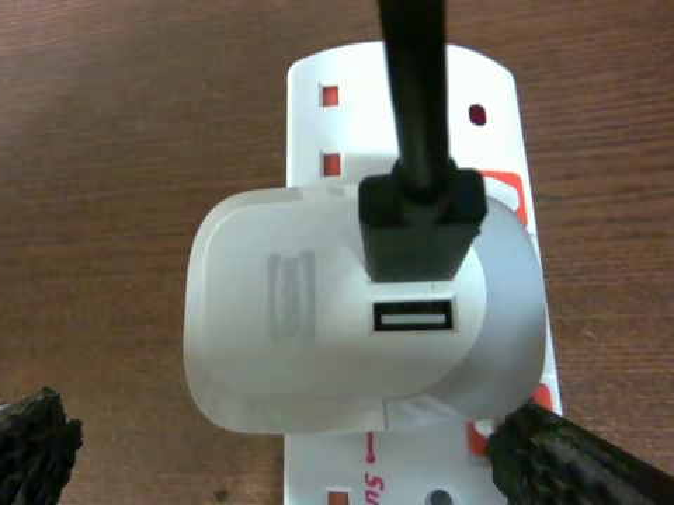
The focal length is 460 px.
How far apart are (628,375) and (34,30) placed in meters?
0.271

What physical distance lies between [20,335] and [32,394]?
25 millimetres

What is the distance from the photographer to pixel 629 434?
5.14 inches

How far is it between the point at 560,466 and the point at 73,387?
14.7 centimetres

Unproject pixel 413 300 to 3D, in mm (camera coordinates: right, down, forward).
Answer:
(14, 9, 87)

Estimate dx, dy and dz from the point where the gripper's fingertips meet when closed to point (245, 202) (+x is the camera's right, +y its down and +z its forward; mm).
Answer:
(-10, -45, 3)

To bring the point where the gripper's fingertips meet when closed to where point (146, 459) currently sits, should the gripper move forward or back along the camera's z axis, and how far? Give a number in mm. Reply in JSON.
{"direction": "forward", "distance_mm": 46}

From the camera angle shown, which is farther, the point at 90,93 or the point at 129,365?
the point at 90,93

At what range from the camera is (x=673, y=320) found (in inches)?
5.42

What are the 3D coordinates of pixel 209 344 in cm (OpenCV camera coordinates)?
(-2.5, 1.8, 8.8)

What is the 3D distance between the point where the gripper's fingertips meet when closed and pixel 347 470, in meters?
0.027

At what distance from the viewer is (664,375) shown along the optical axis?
134mm

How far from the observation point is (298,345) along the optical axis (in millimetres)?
86

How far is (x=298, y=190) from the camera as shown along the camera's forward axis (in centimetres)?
9.9

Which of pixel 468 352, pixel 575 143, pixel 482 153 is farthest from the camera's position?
pixel 575 143

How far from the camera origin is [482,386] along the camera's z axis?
0.084m

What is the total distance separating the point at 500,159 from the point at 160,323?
119mm

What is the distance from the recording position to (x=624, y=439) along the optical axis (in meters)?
0.130

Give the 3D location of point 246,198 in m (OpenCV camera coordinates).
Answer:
(-0.020, -0.012, 0.098)

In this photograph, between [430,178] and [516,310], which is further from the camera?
[516,310]

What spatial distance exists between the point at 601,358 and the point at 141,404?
0.141m

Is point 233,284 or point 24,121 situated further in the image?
point 24,121

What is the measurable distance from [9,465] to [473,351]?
83 mm

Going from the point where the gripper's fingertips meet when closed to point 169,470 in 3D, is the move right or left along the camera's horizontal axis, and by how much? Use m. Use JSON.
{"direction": "left", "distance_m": 0.042}

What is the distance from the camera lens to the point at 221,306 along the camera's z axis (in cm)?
9.0

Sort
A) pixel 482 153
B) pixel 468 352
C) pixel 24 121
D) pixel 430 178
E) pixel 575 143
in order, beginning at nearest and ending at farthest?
pixel 430 178, pixel 468 352, pixel 482 153, pixel 575 143, pixel 24 121

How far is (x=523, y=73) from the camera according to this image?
16.3 cm
